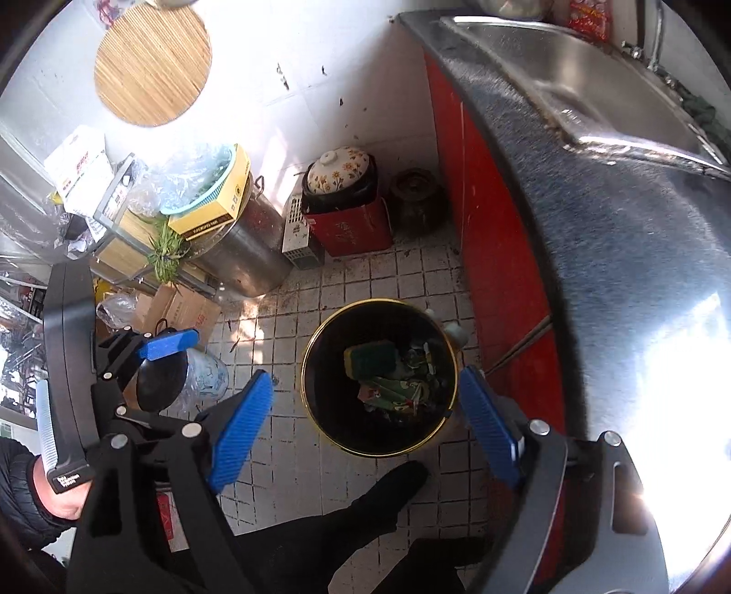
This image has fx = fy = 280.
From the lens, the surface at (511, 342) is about 0.39 meters away.
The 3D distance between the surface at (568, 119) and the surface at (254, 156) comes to 1.06 meters.
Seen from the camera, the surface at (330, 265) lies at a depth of 1.13 meters.
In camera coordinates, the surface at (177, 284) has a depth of 0.98 meters.
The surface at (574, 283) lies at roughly 0.13 meters from the camera.
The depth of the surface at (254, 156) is 0.92 meters.
